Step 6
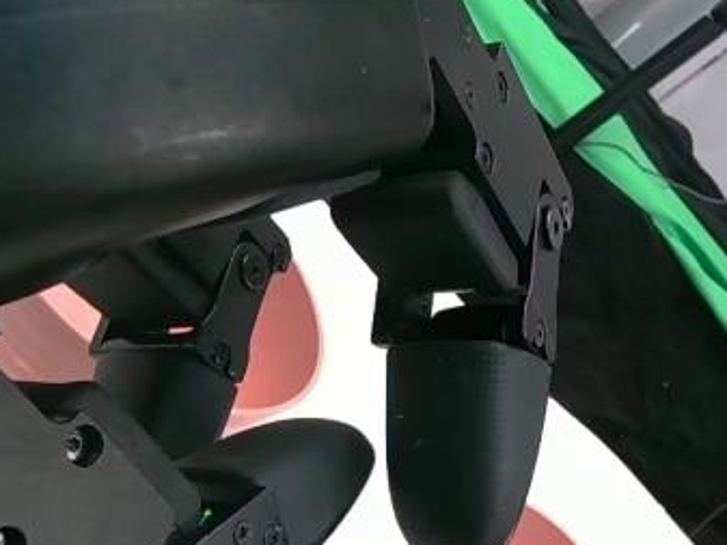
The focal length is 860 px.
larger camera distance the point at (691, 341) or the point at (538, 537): The point at (691, 341).
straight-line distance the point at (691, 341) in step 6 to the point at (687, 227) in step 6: 14.5 centimeters.
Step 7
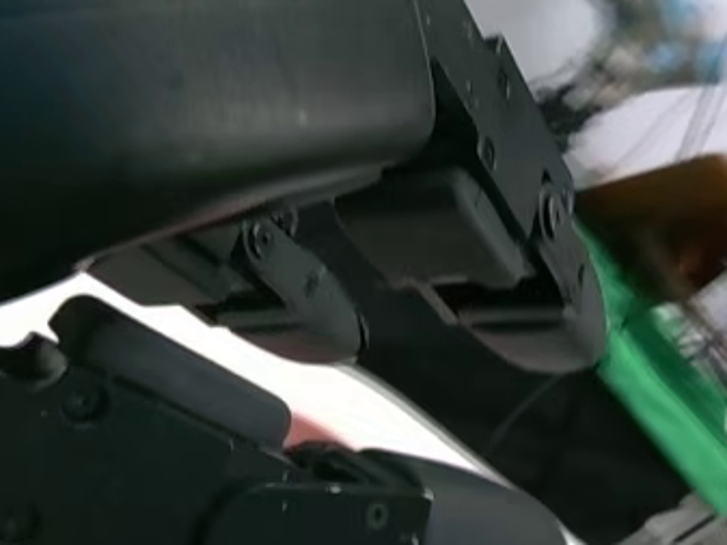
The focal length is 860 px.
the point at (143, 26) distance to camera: 7.0 centimeters.
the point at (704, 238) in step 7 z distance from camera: 110.6 centimeters.
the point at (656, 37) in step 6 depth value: 207.4 centimeters.
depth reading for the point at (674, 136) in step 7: 214.1 centimeters.
